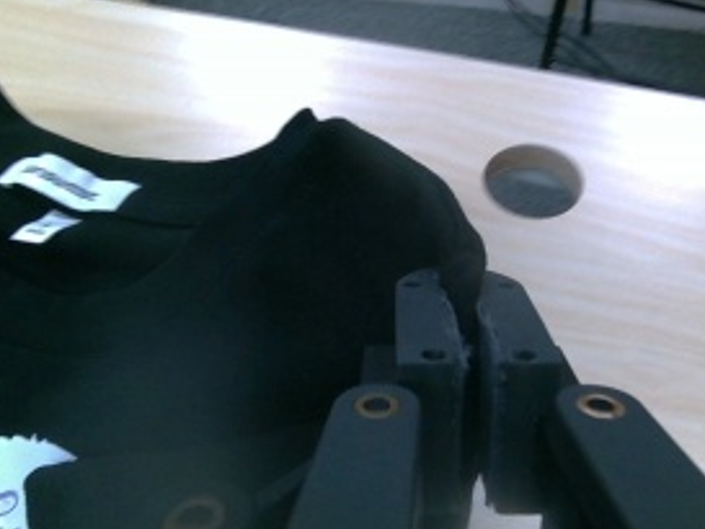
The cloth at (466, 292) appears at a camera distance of 3.9 inches.
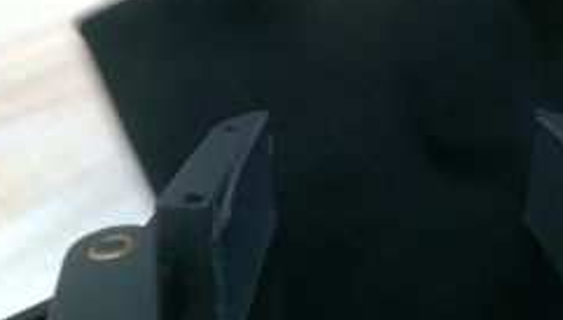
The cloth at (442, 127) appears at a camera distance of 6.0 inches.
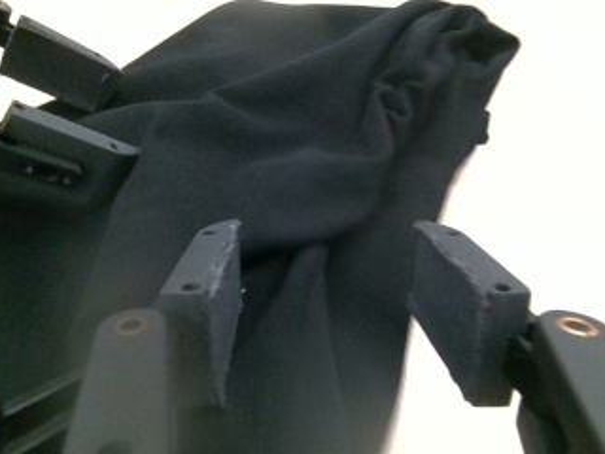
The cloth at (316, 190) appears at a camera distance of 5.7 inches.
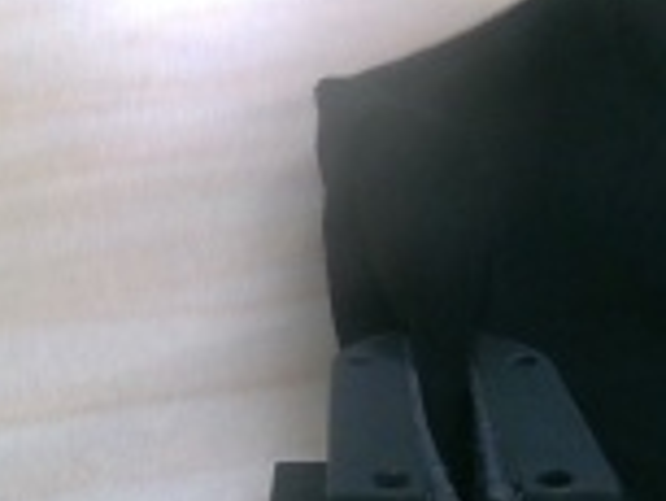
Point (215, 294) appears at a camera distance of 5.2 inches.
